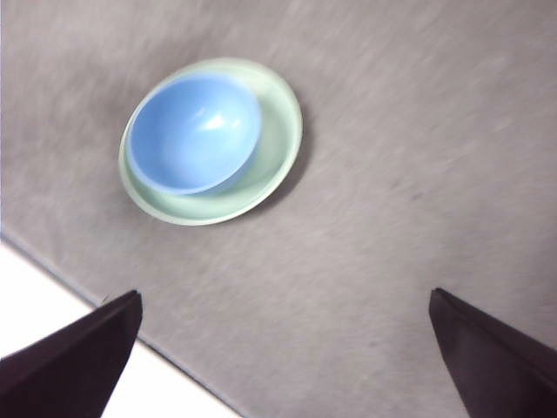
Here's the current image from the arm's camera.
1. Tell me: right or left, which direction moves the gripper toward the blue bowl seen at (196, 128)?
Left.
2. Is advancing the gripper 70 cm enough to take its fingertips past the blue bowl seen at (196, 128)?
Yes.
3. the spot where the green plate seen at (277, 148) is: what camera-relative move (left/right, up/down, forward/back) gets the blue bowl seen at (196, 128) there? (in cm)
Right: 9.1 cm, down: 2.4 cm and back: 1.0 cm.
